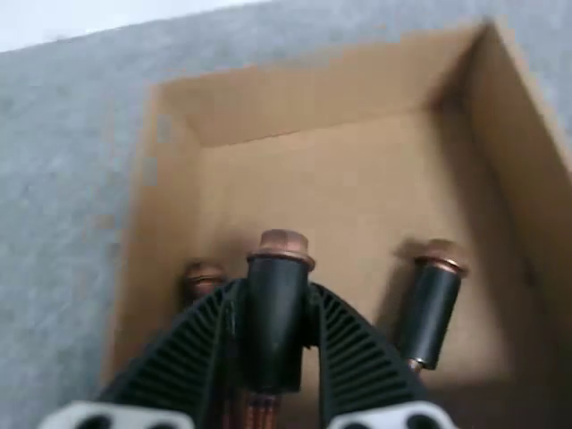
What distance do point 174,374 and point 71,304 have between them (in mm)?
146

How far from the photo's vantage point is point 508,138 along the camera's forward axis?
16.4cm

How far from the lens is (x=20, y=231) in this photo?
23.3 centimetres

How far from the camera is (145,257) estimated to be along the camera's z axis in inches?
6.26

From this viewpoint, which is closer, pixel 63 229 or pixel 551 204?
pixel 551 204

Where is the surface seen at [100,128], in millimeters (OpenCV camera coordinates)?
(-127, -56, 262)

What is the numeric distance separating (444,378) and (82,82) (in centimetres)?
29.3

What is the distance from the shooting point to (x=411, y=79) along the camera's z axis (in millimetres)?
202

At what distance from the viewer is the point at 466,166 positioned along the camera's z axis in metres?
0.196

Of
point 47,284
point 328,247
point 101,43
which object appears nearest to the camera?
point 328,247

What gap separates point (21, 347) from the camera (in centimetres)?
19.6

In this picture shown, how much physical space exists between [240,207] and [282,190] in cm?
2.4

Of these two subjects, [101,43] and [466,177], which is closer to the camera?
[466,177]

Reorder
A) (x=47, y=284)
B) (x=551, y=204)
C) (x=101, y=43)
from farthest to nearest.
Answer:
1. (x=101, y=43)
2. (x=47, y=284)
3. (x=551, y=204)

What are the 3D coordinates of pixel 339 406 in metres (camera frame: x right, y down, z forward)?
(0.008, 0.038, 0.080)

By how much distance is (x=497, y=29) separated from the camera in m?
0.165

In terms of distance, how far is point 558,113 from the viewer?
0.670ft

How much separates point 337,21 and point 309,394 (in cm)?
23.0

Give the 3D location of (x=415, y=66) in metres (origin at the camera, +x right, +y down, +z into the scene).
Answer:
(0.057, -0.071, 0.194)

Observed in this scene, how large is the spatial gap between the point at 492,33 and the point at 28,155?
0.903ft

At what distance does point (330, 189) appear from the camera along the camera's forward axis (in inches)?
8.05

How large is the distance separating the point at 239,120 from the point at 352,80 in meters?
0.061
